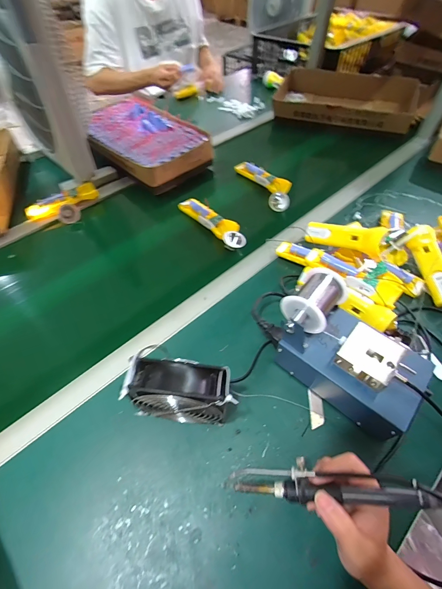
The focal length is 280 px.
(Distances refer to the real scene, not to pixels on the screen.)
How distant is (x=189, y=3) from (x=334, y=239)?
1195mm

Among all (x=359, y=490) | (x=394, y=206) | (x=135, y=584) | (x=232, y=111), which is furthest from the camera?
(x=232, y=111)

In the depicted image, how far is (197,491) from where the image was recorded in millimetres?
360

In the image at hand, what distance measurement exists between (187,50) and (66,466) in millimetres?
1512

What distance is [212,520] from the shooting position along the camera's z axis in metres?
0.343

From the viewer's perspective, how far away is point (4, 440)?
1.320 ft

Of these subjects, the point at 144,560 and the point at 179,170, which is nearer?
the point at 144,560

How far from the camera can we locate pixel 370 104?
34.44 inches

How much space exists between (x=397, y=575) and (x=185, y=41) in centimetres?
163.1

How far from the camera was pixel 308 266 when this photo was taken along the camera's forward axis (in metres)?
0.521

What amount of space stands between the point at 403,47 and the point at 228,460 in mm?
1421

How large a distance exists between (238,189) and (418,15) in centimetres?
91.4

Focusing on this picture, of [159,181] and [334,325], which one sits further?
[159,181]

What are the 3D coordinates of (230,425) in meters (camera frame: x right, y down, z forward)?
(0.013, 0.188, 0.406)

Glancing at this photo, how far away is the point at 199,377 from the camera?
0.340 metres

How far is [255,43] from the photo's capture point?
3.658ft

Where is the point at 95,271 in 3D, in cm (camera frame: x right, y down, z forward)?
(-45.0, -8.3, 102.2)

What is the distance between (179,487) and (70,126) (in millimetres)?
713

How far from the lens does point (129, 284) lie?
1053 mm

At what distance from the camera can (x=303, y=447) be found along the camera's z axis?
38.4cm

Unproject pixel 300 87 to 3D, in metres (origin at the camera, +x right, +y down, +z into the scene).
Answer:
(0.288, -0.750, 1.029)

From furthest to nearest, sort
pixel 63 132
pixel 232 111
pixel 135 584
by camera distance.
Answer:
pixel 232 111 → pixel 63 132 → pixel 135 584
